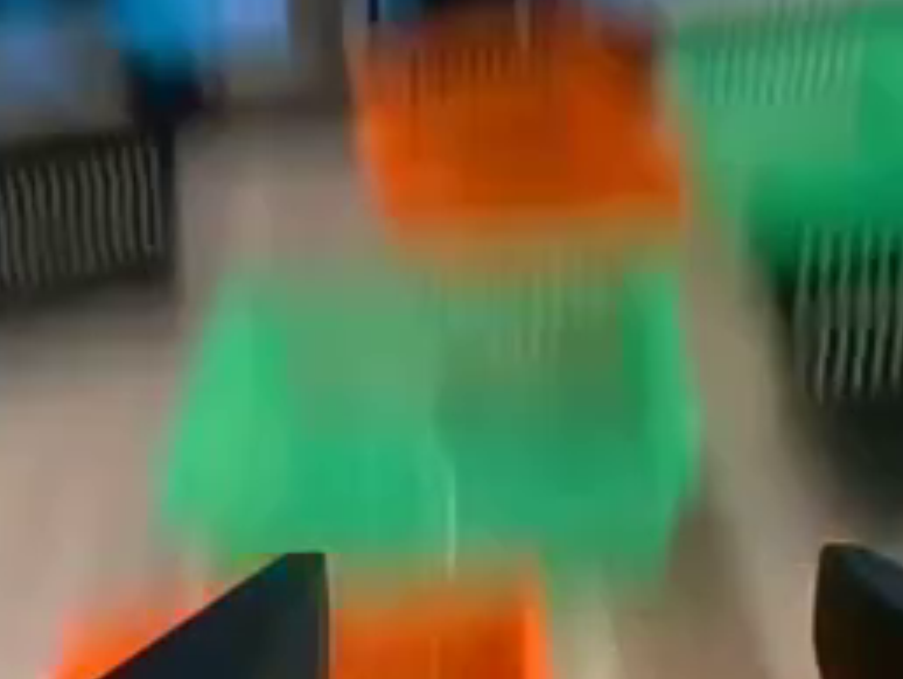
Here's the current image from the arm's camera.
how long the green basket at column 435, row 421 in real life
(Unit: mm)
Approximately 156 mm.
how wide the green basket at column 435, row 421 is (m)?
Maybe 0.097 m.
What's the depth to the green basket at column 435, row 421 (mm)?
Depth: 413 mm.
